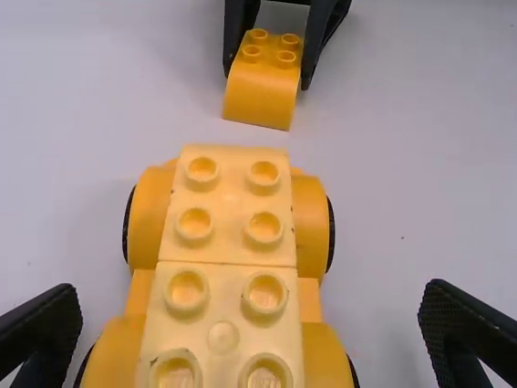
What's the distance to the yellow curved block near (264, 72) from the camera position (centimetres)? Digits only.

16.3

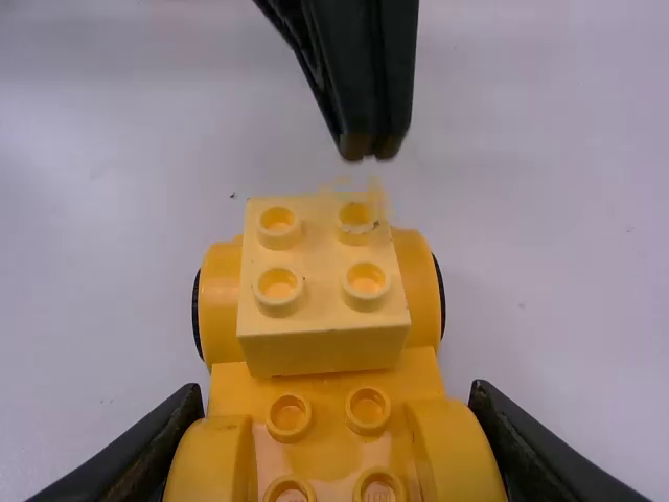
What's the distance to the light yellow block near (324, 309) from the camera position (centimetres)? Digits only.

7.7

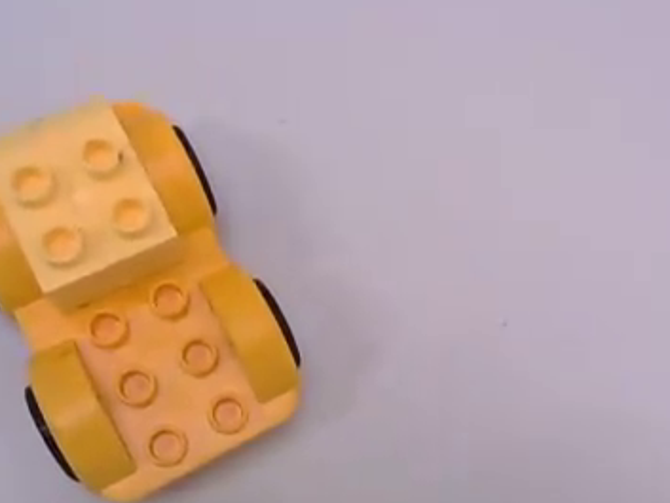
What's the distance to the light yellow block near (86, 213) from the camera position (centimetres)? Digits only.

16.7

